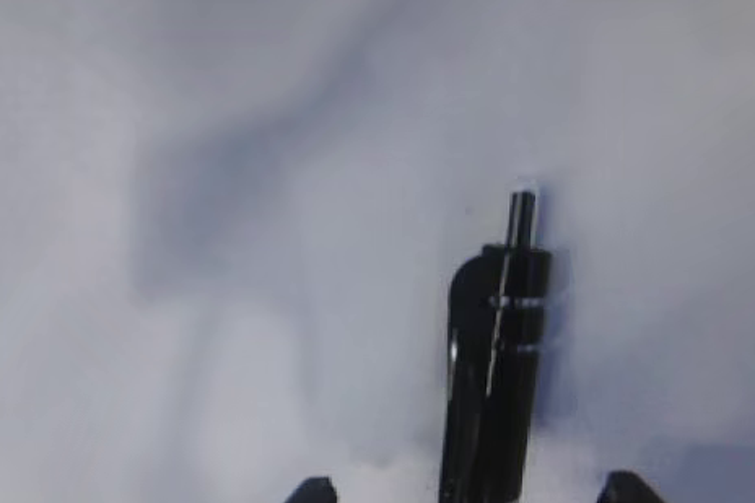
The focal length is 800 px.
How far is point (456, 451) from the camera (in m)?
0.14
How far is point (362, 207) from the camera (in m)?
0.14
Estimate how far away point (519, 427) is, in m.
0.13
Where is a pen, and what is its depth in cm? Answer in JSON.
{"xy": [495, 303], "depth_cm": 12.9}
